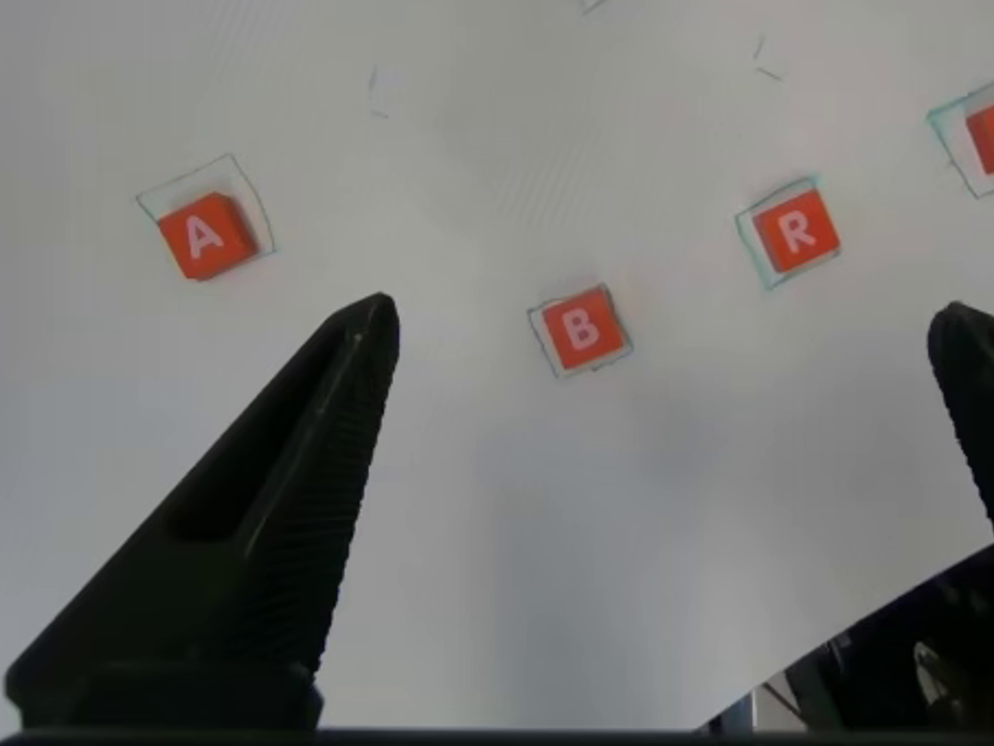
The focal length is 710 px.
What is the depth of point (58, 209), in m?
0.33
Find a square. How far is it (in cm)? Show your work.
Location: (575, 321)
Edge pixels: (566, 299), (594, 368)
Apparent span = √((594 - 566)² + (368 - 299)²) = 74 px
Physical span ≈ 3.4 cm
Depth = focal length · physical span / apparent span = 710 · 3.4 / 74 = 32.6 cm
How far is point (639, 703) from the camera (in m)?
0.35
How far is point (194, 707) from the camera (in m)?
0.06
